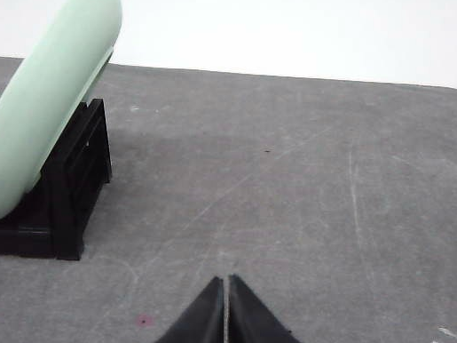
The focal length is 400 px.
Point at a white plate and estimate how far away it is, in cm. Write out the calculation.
Location: (51, 83)
Edge pixels: (6, 87), (66, 123)
Size in pixels = sqrt((66 - 6)^2 + (123 - 87)^2) = 70 px
Physical size: about 3.9 cm
Depth = focal length * physical size / size in pixels = 400 * 3.9 / 70 = 22.3 cm
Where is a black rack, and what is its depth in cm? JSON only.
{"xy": [44, 227], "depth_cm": 28.1}
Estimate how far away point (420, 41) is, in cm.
65.3
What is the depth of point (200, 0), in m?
0.633
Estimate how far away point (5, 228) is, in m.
0.280
